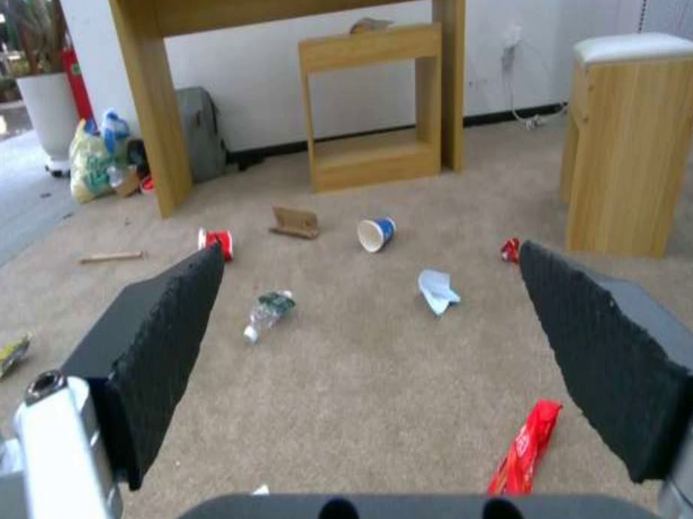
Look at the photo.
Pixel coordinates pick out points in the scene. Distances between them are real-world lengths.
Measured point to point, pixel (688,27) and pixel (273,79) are 1.89m apart.
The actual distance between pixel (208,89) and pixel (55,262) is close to 1.04m.
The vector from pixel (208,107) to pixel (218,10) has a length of 0.43m.
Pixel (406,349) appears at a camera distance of 0.83m.
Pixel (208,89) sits 2.02m from the camera.
